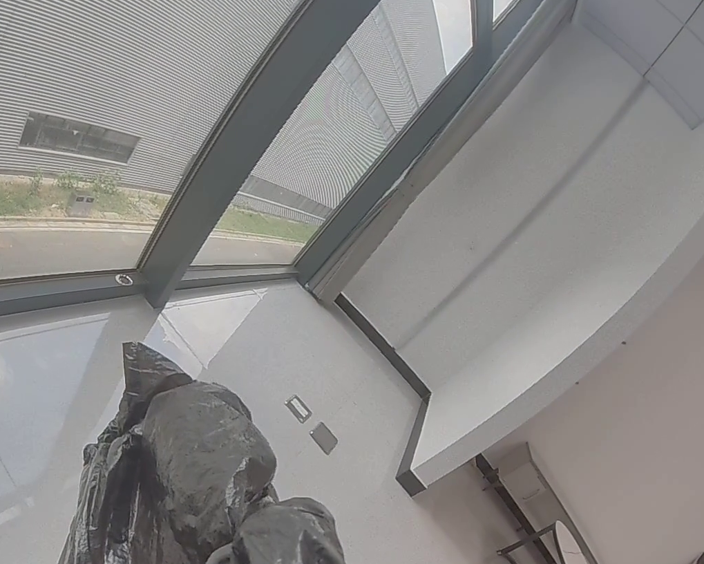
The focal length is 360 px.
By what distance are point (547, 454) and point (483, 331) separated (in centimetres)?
107.8

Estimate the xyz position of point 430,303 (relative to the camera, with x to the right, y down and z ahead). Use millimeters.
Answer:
(582, 145, 2759)

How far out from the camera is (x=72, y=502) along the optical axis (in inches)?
20.10

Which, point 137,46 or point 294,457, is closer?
point 137,46

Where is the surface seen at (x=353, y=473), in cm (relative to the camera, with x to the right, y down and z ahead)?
(4.1, 79.5, 140.4)

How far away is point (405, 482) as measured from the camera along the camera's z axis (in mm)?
1621

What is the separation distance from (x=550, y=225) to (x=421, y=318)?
3.747 ft

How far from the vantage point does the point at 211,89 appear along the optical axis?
3.311ft

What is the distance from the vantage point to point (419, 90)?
2144mm

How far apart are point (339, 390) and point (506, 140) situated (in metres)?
2.046

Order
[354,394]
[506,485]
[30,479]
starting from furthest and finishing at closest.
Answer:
[506,485]
[354,394]
[30,479]

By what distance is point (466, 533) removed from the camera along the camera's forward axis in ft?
5.808

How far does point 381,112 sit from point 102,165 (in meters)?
1.536

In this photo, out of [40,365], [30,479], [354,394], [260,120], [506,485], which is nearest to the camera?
[30,479]

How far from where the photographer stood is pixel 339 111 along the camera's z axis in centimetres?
164.9

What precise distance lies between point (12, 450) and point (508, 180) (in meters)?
2.954

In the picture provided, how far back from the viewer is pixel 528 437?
8.404 ft

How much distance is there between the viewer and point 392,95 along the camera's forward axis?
1944 millimetres

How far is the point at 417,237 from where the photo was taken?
106.89 inches

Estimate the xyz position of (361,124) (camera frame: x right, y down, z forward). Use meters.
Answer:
(0.081, -0.829, 1.914)

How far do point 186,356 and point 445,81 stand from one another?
7.533 feet

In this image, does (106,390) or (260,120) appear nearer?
(106,390)

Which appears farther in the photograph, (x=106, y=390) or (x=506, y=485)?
(x=506, y=485)
